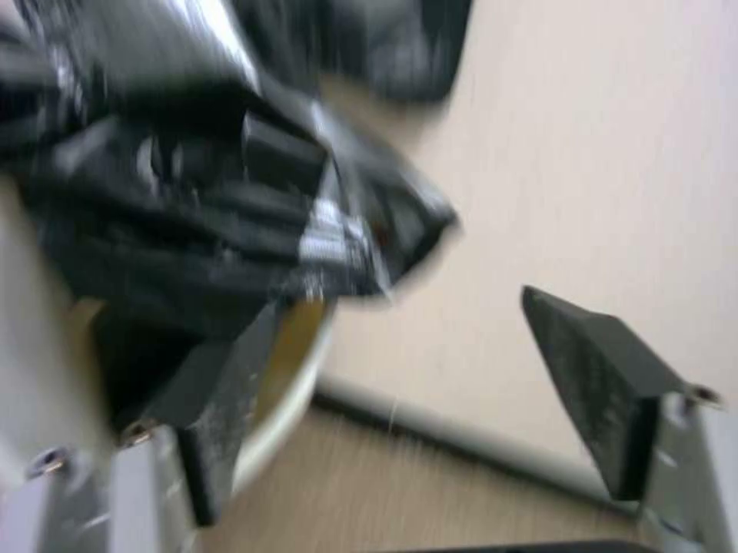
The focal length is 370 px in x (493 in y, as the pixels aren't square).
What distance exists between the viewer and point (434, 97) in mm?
453

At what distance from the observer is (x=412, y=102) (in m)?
0.439

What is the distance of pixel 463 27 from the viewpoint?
44.0cm

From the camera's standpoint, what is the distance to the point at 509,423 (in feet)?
2.269

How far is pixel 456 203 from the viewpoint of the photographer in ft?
1.752

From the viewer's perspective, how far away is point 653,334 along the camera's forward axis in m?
0.570

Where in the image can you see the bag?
[193,191]

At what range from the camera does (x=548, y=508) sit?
0.585 metres
